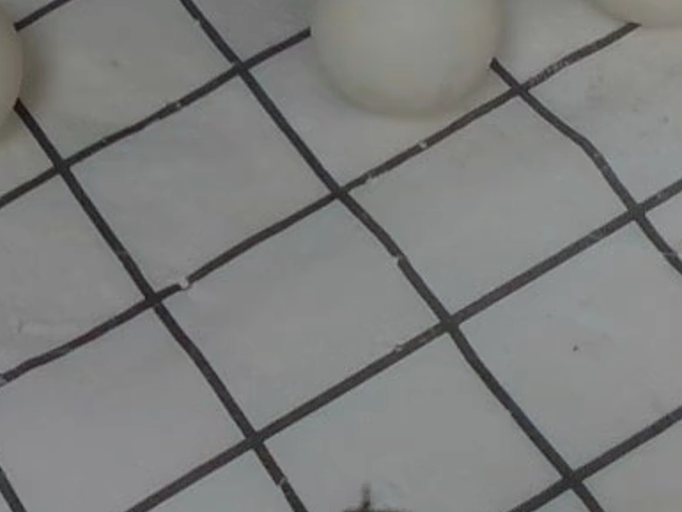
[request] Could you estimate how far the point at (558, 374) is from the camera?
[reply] Approximately 33.7 centimeters.
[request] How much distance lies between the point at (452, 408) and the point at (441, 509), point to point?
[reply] Approximately 2.2 centimeters.
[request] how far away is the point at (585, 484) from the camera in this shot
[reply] Approximately 32.7 centimeters.
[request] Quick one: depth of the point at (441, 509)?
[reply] Approximately 32.2 centimeters.
